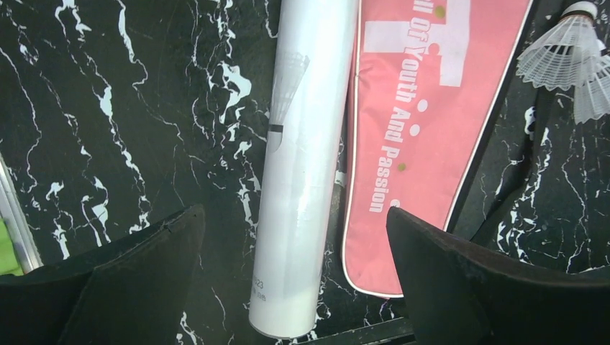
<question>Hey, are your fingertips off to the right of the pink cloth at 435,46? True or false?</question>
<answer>False.</answer>
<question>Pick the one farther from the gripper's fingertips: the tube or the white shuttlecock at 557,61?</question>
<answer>The white shuttlecock.</answer>
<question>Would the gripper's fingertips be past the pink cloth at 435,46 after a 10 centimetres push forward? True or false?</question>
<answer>False.</answer>
